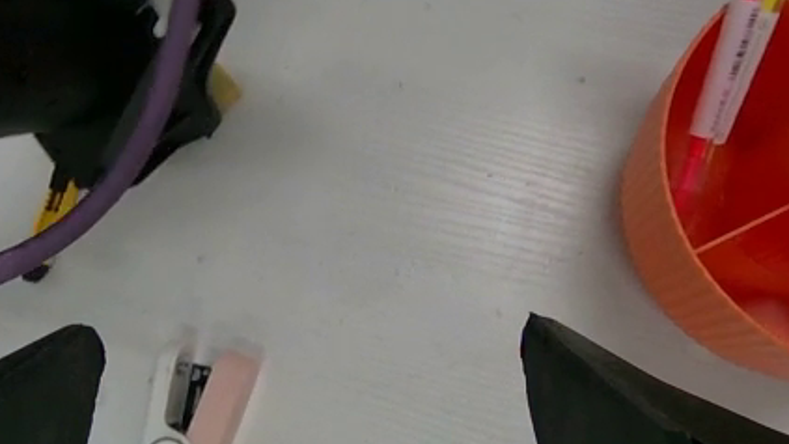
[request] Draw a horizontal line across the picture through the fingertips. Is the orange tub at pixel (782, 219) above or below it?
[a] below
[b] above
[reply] [b] above
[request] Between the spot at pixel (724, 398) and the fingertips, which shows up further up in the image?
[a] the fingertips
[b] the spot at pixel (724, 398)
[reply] [a] the fingertips
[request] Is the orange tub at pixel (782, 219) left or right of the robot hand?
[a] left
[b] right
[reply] [b] right
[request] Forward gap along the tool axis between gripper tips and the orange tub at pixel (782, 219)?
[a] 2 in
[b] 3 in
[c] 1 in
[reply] [b] 3 in
